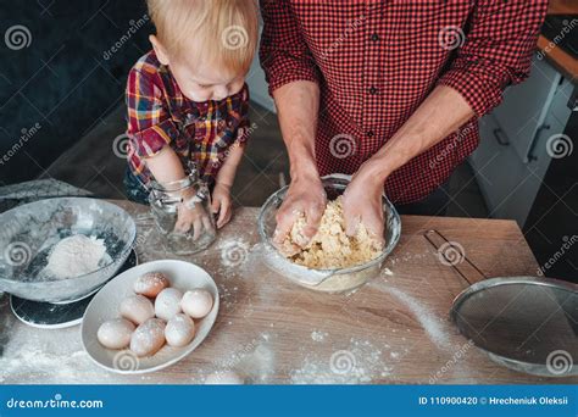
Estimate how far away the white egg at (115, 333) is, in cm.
86.6
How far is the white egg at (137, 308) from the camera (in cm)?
92.3
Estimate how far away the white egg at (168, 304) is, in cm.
92.8
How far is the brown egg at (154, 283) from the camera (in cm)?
96.3
